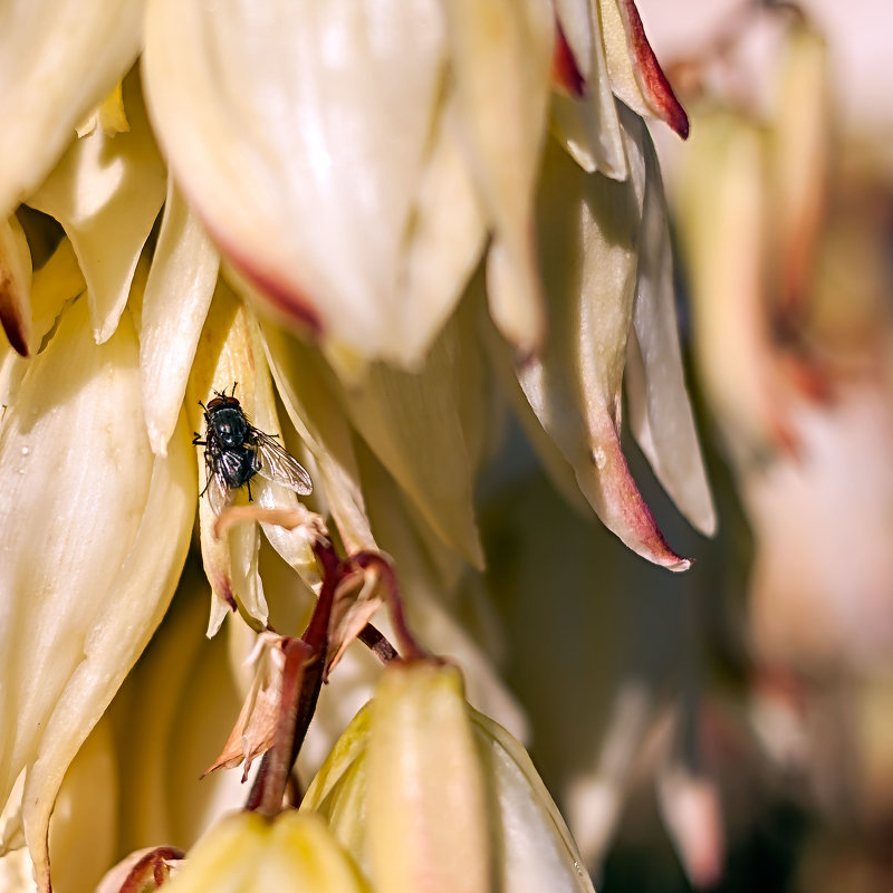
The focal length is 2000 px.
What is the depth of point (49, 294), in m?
0.134
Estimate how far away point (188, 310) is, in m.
0.129
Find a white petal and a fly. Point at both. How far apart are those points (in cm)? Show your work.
White petal: at (591, 337), depth: about 13.4 cm
Fly: at (242, 454), depth: about 12.9 cm
Offset in the image plane: about 2.5 cm
Depth offset = 13.4 - 12.9 = 0.5 cm
Total distance = sqrt(offset in the image plane^2 + depth offset^2) = sqrt(2.5^2 + 0.5^2) = 2.5 cm
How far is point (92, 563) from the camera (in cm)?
13.3
